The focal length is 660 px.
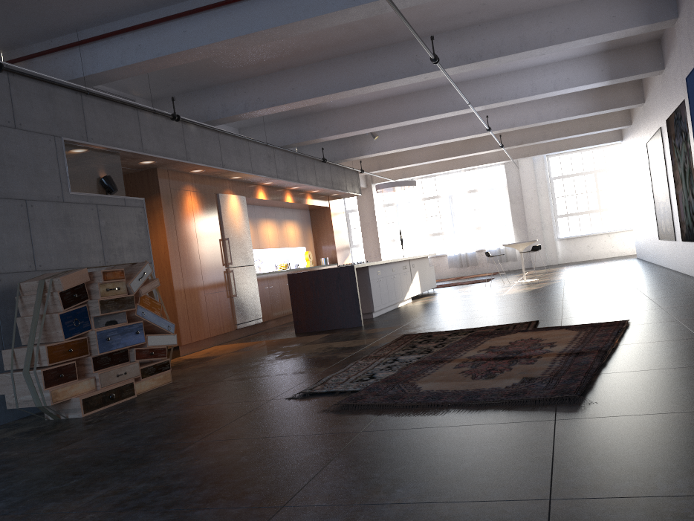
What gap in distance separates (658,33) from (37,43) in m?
9.04

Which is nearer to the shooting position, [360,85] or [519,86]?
[360,85]

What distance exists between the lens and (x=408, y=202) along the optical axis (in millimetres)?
23912

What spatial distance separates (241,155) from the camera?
36.0 ft

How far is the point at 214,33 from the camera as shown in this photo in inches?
274

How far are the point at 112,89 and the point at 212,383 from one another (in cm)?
526

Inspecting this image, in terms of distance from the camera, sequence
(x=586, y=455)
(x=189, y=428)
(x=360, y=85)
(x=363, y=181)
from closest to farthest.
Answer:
(x=586, y=455) → (x=189, y=428) → (x=360, y=85) → (x=363, y=181)

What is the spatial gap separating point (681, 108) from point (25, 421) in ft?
31.3

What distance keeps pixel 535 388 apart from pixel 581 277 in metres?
10.7

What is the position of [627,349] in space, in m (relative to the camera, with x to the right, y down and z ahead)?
(2.24, 0.71, 5.15)

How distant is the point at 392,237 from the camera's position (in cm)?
2425

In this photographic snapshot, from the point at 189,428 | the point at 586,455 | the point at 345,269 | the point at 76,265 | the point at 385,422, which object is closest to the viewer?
the point at 586,455

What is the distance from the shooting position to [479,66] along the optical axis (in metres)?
9.16

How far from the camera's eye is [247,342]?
10247mm

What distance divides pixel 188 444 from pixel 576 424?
2.33m

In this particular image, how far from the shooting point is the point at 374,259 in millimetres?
21419

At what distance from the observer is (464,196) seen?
76.3 feet

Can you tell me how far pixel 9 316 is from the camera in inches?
241

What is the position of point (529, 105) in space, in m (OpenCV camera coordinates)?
(3.99, -3.39, 14.28)

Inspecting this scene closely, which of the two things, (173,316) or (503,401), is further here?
(173,316)

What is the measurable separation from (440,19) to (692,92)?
3.24m

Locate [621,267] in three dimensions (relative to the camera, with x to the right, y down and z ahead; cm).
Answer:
(658, 18, 1552)
